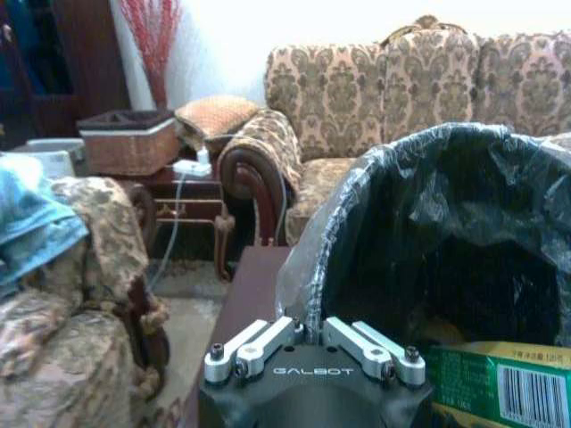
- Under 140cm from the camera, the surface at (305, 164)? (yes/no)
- no
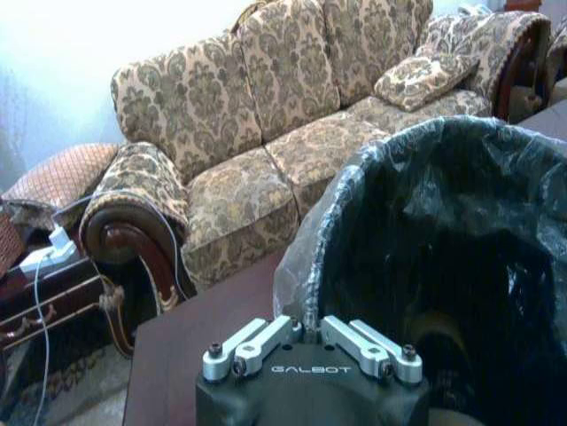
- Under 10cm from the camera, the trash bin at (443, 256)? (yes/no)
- no
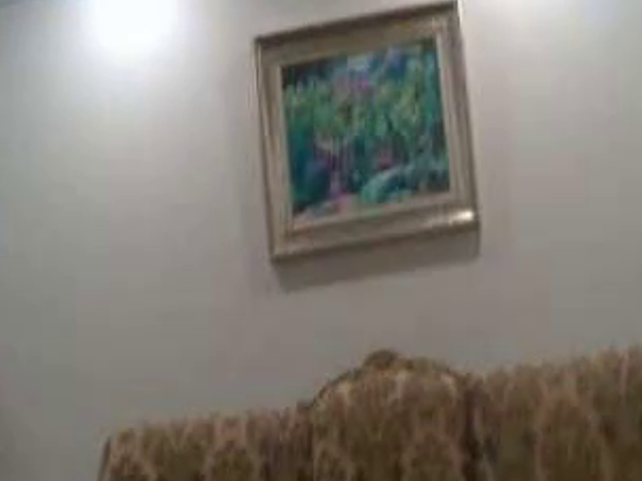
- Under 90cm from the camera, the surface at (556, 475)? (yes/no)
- no
